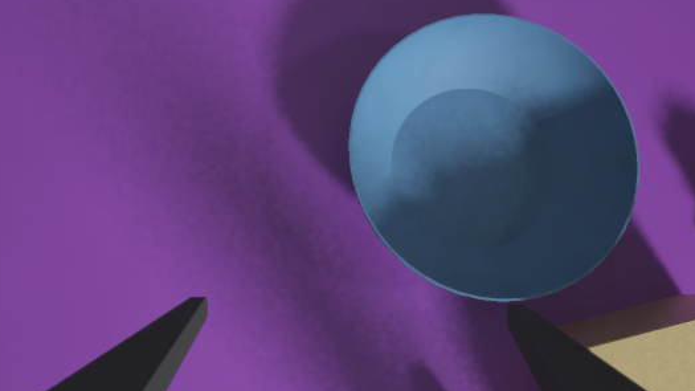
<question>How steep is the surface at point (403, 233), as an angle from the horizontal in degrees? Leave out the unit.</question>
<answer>44</answer>
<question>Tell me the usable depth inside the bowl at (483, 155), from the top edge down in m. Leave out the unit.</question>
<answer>0.040</answer>
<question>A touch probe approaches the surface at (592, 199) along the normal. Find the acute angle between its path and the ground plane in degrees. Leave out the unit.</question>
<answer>39</answer>
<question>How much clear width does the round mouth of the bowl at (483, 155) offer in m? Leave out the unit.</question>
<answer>0.149</answer>
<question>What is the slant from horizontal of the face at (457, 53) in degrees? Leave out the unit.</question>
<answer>50</answer>
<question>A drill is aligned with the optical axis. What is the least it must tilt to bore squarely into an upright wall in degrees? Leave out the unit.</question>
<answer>80</answer>
